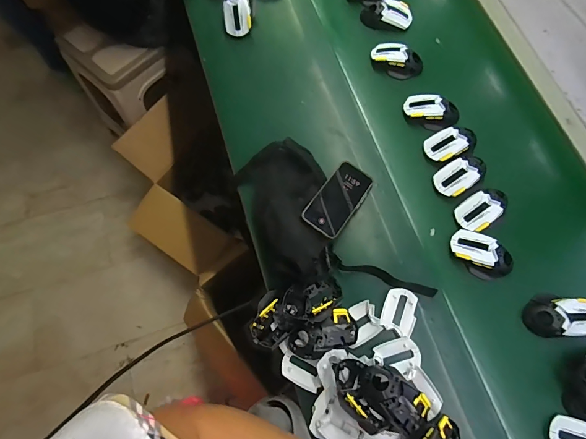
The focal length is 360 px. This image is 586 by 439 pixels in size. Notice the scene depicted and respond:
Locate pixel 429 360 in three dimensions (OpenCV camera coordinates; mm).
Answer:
(239, 246, 609)

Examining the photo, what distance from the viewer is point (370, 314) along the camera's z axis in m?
0.61

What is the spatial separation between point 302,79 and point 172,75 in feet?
2.02

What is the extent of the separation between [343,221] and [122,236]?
42.27 inches

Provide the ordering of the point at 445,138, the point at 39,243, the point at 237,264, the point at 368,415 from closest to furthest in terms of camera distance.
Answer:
the point at 368,415
the point at 445,138
the point at 237,264
the point at 39,243

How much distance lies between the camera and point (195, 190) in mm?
1417

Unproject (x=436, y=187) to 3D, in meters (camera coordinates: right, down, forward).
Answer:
(0.285, -0.063, 0.689)

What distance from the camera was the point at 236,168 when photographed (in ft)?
2.41

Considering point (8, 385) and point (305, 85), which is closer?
point (305, 85)

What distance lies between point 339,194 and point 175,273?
0.87m

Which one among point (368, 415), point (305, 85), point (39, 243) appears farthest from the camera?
point (39, 243)

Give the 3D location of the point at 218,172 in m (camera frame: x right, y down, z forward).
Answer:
(-0.289, -0.185, 1.401)

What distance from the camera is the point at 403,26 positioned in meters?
0.82

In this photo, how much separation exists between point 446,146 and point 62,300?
137.2 cm

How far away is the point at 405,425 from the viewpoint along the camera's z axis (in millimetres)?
525

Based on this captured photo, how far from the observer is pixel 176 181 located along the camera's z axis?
4.579 feet

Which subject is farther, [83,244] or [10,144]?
[10,144]

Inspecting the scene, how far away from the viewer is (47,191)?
1489 millimetres

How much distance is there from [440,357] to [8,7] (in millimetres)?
2013

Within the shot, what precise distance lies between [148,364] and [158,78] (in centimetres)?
99.7

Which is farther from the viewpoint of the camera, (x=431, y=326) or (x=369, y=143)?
(x=369, y=143)

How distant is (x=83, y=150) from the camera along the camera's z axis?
5.078 ft

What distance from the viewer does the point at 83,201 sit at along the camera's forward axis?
147.9 centimetres
